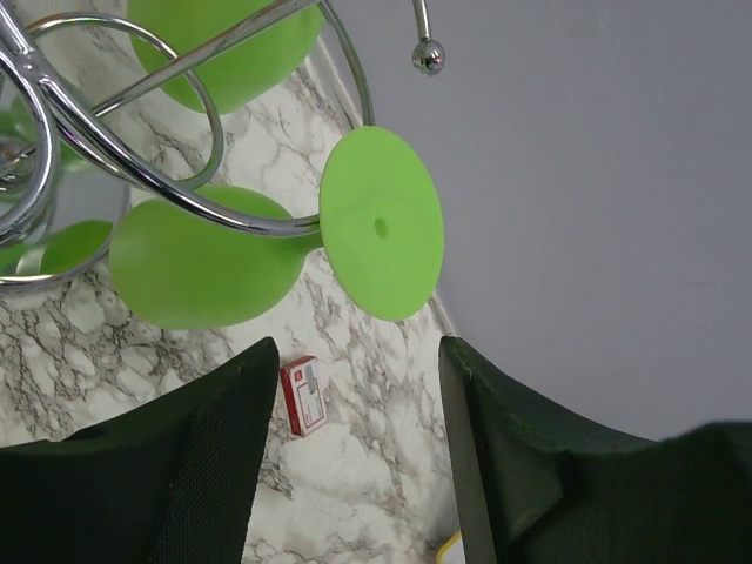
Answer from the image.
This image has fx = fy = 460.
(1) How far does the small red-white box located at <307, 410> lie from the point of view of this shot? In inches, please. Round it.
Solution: 18 inches
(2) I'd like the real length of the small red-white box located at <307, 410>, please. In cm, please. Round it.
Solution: 7 centimetres
